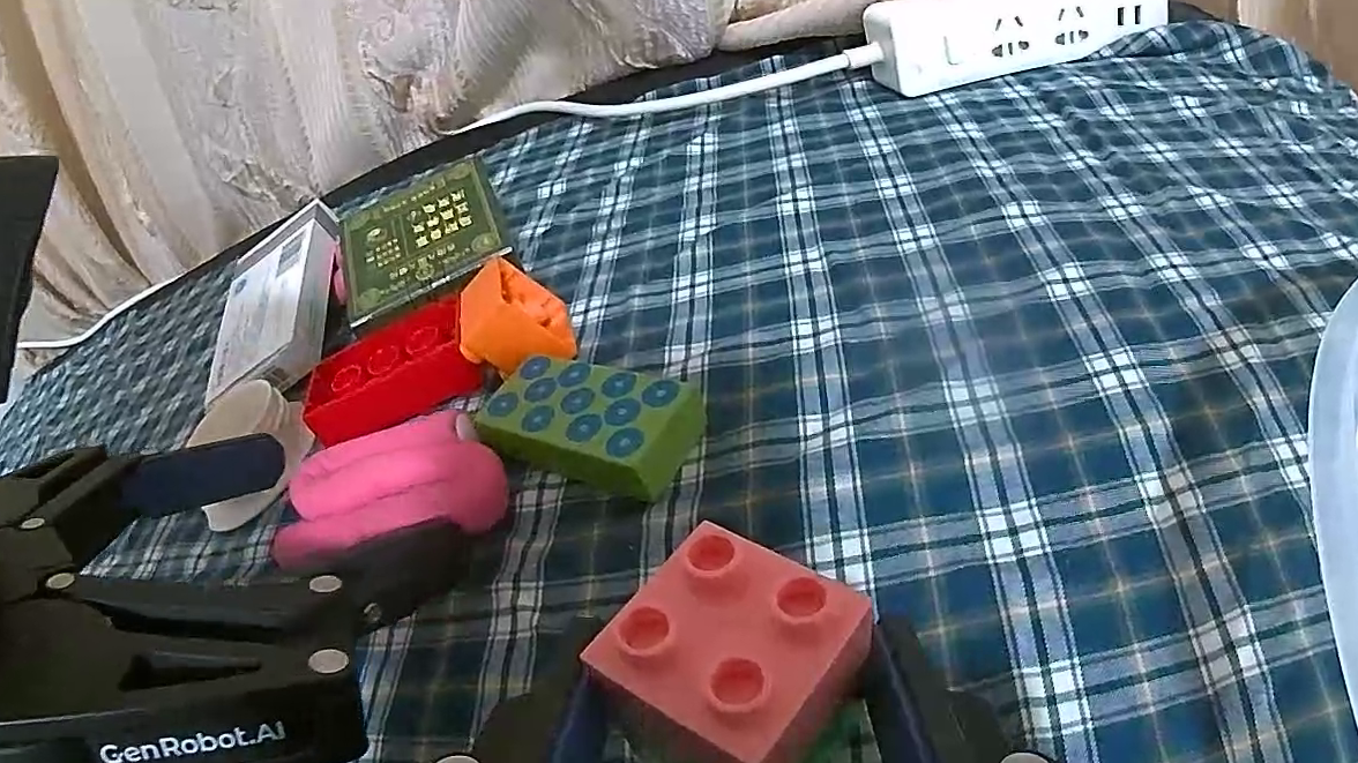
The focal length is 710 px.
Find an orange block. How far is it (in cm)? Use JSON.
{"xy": [514, 319], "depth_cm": 19.9}
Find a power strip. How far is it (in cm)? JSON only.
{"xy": [963, 37], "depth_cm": 28.9}
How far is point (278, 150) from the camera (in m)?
0.42
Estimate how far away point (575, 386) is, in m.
0.19
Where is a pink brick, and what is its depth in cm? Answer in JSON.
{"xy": [739, 651], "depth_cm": 10.0}
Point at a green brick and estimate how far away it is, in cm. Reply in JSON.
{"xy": [604, 427], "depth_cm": 17.5}
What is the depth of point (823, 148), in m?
0.29
